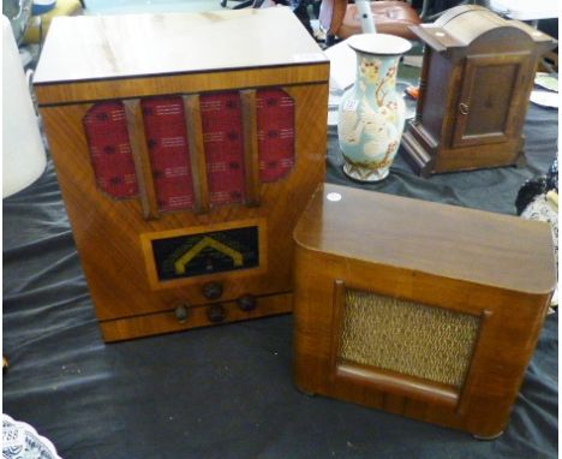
Input: Give me the depth of the wooden mantel cabinet at (472,91). Reply in plain English.
Output: I'd say 1.68 m.
Input: When you look at this picture and think about how far things are from the camera, which would you say is nearer, the ceramic vase at (372,108) or the vintage radio at (184,160)? Reply in plain English.
Output: The vintage radio is the nearer one.
Input: Using depth, how far is the gold mesh speaker grille at (407,338) from the wooden mantel cabinet at (472,91)? Reply in plain English.
Output: I'd say 0.68 m.
Input: Report the depth value at the gold mesh speaker grille at (407,338). Reply in plain English.
Output: I'd estimate 1.19 m.
Input: Which of these is closer to the viewer: point (57,272) or point (258,48)? Reply in plain English.
Output: Point (258,48) is nearer the lens.
Input: Please report the distance between the lens and point (274,147). Reply in plain English.
Output: It's about 1.25 m away.
Input: Kindly provide the distance between the ceramic vase at (372,108) and point (267,326). Reply in plain English.
Output: It comes to 0.49 m.
Input: What's the spatial distance between point (258,48) and the vintage radio at (184,160)? Reply in plain English.
Output: About 0.19 m.
